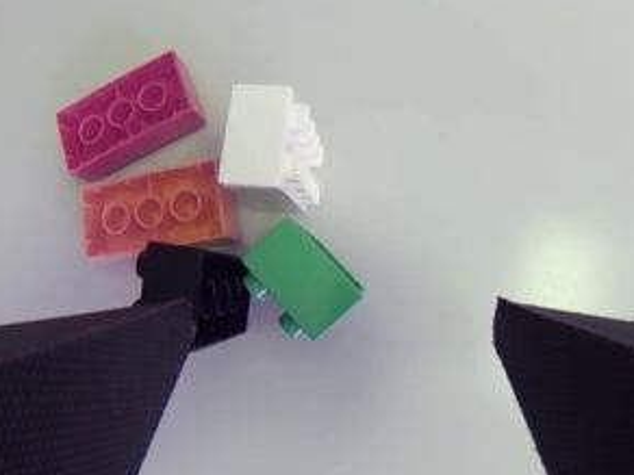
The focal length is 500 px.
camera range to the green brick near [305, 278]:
138 mm.
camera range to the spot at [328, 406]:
195 mm.
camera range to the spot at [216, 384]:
201 mm.
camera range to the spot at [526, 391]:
99 mm.
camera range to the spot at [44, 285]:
215 mm.
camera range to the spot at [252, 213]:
205 mm.
